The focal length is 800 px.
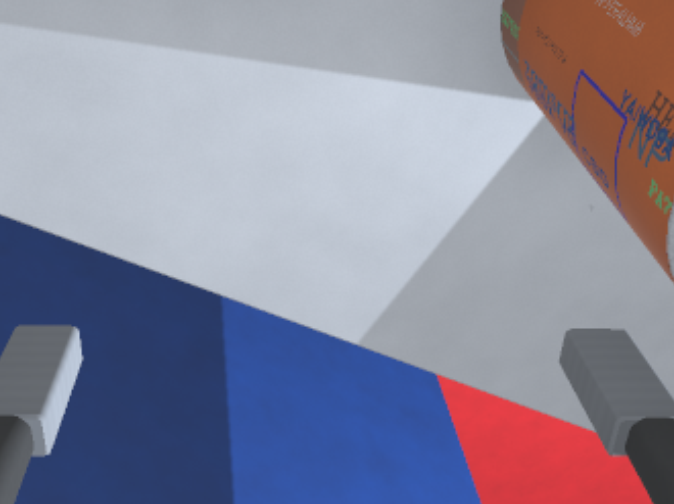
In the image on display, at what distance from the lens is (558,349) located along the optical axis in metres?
0.33

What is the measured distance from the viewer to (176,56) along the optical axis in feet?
0.75

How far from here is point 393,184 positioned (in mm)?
268

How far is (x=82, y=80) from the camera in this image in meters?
0.23

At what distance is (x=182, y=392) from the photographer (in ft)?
2.37

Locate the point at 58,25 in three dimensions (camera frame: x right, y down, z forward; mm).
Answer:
(-77, -63, 218)

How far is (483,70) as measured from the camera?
247 millimetres

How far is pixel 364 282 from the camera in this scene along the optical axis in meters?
0.29

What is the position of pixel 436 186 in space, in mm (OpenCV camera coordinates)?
(33, -22, 271)

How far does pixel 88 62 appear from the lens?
0.23m

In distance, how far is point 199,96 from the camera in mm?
238

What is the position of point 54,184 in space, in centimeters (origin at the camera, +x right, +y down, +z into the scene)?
(-8.9, -2.1, 24.8)

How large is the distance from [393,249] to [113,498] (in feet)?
1.34
